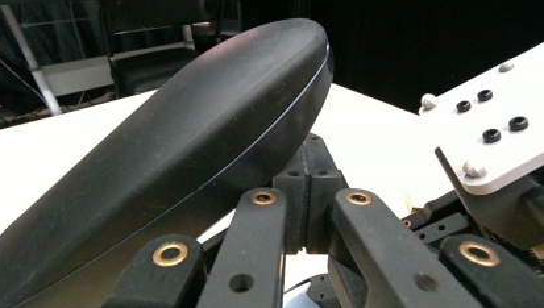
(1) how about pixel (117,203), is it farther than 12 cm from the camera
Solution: No
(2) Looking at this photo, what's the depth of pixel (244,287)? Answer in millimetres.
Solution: Maybe 52 mm.
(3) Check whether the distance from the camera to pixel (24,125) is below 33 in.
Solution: Yes
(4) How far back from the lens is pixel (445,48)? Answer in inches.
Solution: 34.7 in or so.
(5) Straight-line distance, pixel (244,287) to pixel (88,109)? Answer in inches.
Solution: It's about 18.6 in.
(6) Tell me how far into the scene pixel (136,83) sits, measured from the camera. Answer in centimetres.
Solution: Its depth is about 107.8 cm.
